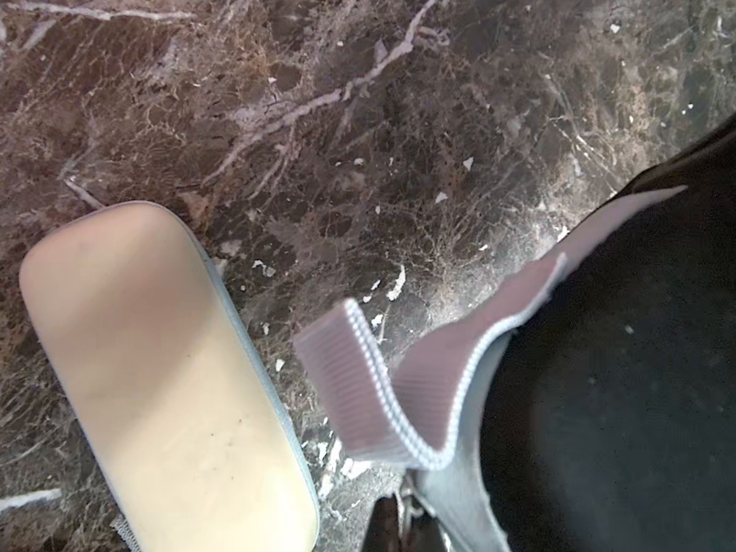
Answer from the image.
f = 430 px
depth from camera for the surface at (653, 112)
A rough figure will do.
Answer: About 29 cm.
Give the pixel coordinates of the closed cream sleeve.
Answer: (164, 404)
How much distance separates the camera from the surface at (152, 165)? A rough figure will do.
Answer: About 24 cm.
